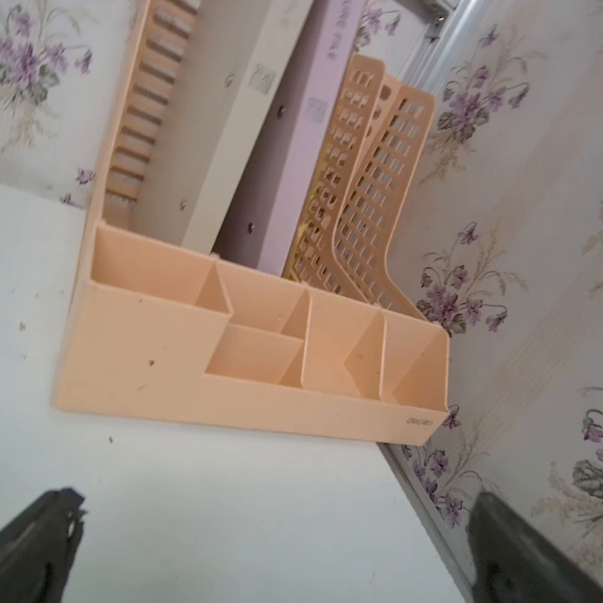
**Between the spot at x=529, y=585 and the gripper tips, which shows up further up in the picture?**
the gripper tips

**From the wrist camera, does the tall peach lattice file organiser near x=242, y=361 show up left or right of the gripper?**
left

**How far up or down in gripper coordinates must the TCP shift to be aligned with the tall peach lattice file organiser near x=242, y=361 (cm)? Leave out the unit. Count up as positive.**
-9.6

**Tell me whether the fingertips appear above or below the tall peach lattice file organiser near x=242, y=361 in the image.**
below

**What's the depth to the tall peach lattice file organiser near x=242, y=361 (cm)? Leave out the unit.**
30.2

